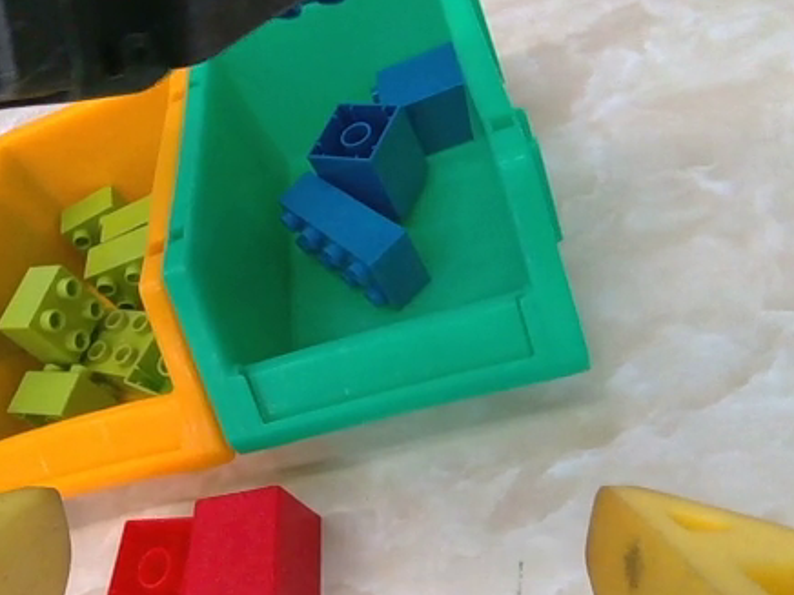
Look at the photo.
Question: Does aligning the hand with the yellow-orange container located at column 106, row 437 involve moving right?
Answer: no

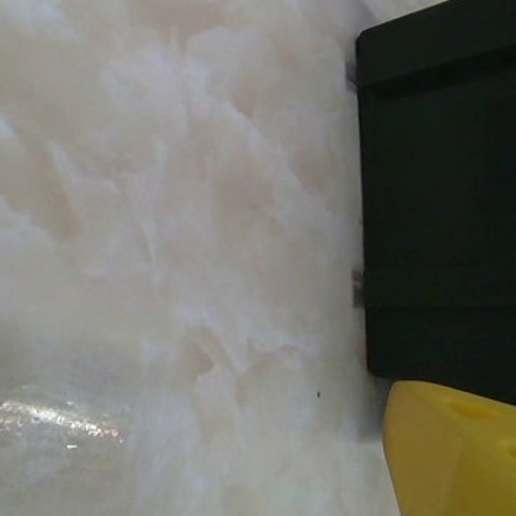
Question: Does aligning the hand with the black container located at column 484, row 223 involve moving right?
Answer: yes

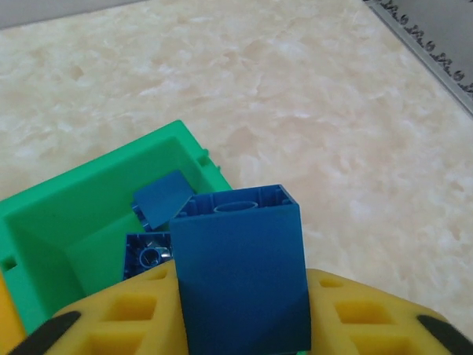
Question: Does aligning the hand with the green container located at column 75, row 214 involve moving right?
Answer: no

